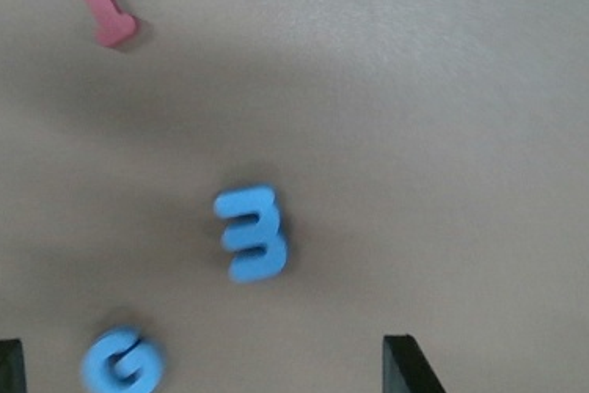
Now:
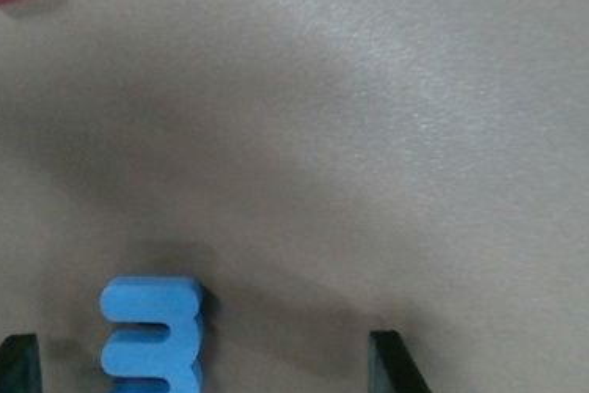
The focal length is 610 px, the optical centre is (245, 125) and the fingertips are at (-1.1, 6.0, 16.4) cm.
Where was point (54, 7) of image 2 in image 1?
[147, 40]
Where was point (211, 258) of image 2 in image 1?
[277, 173]
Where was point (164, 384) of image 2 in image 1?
[262, 249]
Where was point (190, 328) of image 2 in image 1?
[274, 211]
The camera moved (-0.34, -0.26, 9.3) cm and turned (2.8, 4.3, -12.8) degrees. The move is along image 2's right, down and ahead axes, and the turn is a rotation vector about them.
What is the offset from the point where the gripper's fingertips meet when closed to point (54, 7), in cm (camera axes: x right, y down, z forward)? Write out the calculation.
In image 1: (147, 40)
Lens distortion: small
Without the rotation = (147, 40) rotated by (-2.8, -4.3, 12.8) degrees = (119, 44)
Disparity in x = 119 − 54 = 65 px
Pixels from centre = 119 − 245 = -126 px
Depth = (focal length × move right − pixels from centre × move ahead) / disparity = (610 × (-0.34) − (-126) × 9.3) / 65 = (-207.4 − (-1171.8)) / 65 = 964.4 / 65 = 14.8 cm
Right of the camera = (x − centre x) × depth / focal length = (54 − 245) × 14.8 / 610 = -4.6 cm
Down from the camera = (y − centre y) × depth / focal length = (7 − 125) × 14.8 / 610 = -2.9 cm
Offset = (right, down, depth) − fingertips = (-4.6, -2.9, 14.8) − (-1.1, 6.0, 16.4) = (-3.5, -8.9, -1.6) cm
Between the fingers? no
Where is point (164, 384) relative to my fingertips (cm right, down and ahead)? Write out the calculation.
In image 1: (262, 249)
Lens distortion: small
Without the rotation = (262, 249) rotated by (-2.8, -4.3, 12.8) degrees = (185, 276)
Disparity in y = 276 − 384 = -108 px
Pixels from centre = 276 − 125 = 151 px
Depth = (focal length × move down − pixels from centre × move ahead) / disparity = (610 × (-0.26) − 151 × 9.3) / (-108) = (-158.6 − 1404.3) / (-108) = -1562.9 / (-108) = 14.5 cm
Right of the camera = (x − centre x) × depth / focal length = (164 − 245) × 14.5 / 610 = -1.9 cm
Down from the camera = (y − centre y) × depth / focal length = (384 − 125) × 14.5 / 610 = 6.2 cm
Offset = (right, down, depth) − fingertips = (-1.9, 6.2, 14.5) − (-1.1, 6.0, 16.4) = (-0.8, 0.2, -1.9) cm
Between the fingers? yes
